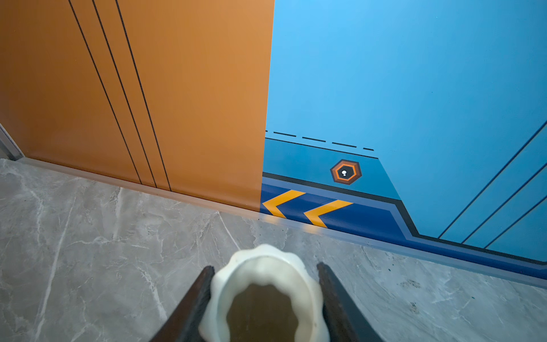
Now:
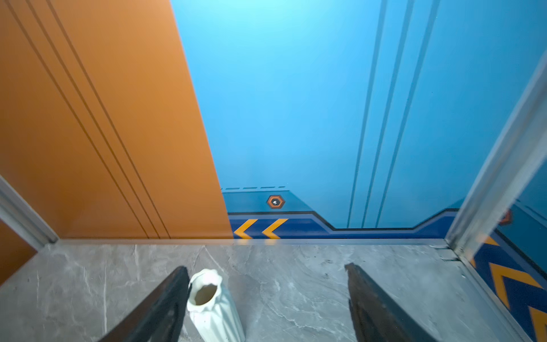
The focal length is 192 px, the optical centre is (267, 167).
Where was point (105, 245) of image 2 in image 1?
[80, 178]
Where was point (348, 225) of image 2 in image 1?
[442, 234]
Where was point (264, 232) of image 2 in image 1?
[307, 213]
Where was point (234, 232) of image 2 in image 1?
[263, 204]
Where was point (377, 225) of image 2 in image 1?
[488, 245]
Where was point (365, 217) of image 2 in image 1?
[478, 230]
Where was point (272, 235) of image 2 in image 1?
[317, 220]
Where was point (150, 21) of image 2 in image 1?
out of view
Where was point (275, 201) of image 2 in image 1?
[346, 171]
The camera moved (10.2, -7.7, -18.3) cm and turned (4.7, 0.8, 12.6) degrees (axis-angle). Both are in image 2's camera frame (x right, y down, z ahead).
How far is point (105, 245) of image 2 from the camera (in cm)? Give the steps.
Same point in image 1: (80, 178)
Lens distortion: small
Corrected for the turn = (80, 178) rotated by (-4.7, -0.8, -12.6) degrees = (80, 236)
Disparity in x = 80 - 105 = -25 px
Pixels from centre = 80 - 267 = -187 px
Depth = (focal length · move right - pixels from centre · move ahead) / disparity = (192 · 10.2 - (-187) · (-18.3)) / (-25) = (1958.4 - 3422.1) / (-25) = -1463.7 / (-25) = 58.5 cm
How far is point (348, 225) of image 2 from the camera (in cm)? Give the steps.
Same point in image 1: (442, 234)
Lens distortion: small
Corrected for the turn = (442, 234) rotated by (-4.7, -0.8, -12.6) degrees = (453, 210)
Disparity in x = 453 - 348 = 105 px
Pixels from centre = 453 - 267 = 186 px
Depth = (focal length · move right - pixels from centre · move ahead) / disparity = (192 · 10.2 - 186 · (-18.3)) / 105 = (1958.4 - (-3403.8)) / 105 = 5362.2 / 105 = 51.1 cm
